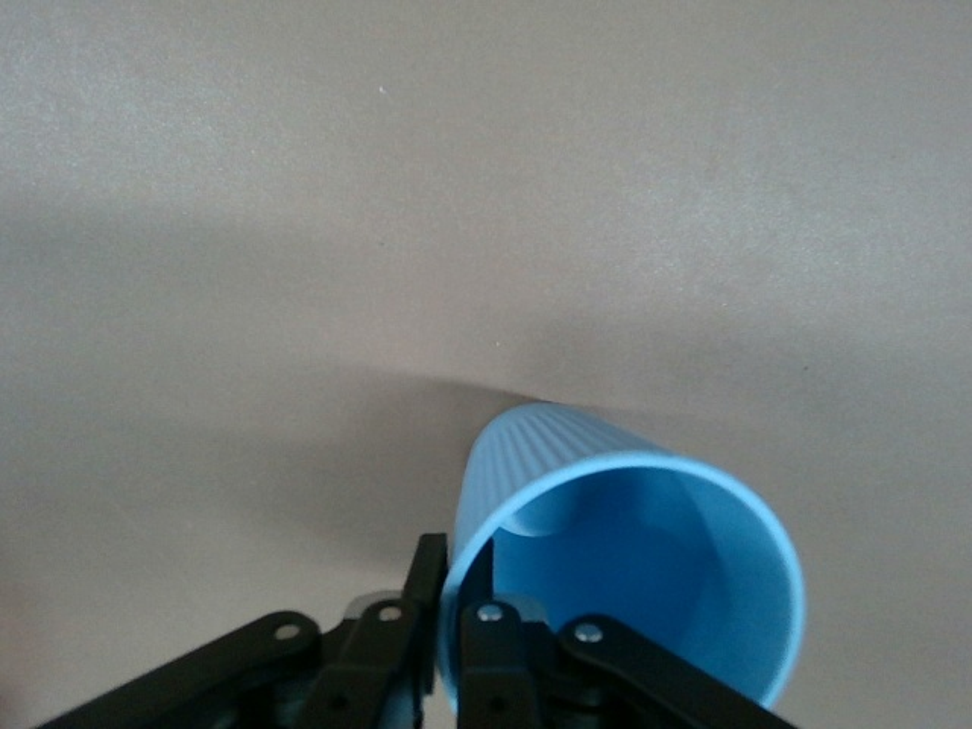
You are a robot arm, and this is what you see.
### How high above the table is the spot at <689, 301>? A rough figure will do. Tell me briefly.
Its height is 0 millimetres.

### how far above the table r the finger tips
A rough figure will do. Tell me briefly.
The drop is 63 millimetres.

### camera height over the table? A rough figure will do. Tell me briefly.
It's 211 millimetres up.

